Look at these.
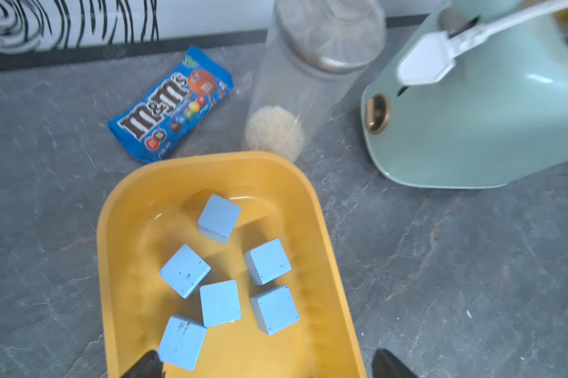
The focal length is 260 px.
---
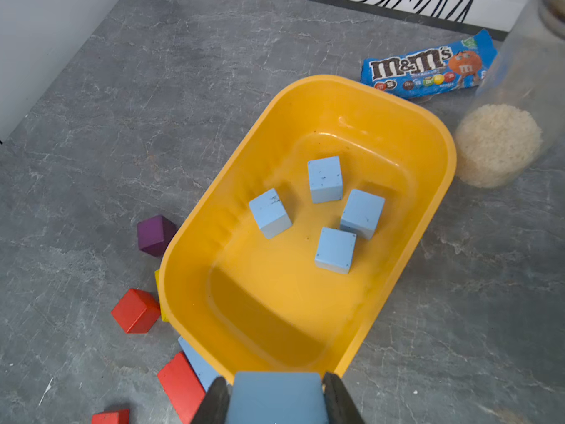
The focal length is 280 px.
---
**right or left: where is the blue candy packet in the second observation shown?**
right

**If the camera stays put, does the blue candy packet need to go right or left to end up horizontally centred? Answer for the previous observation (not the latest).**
right

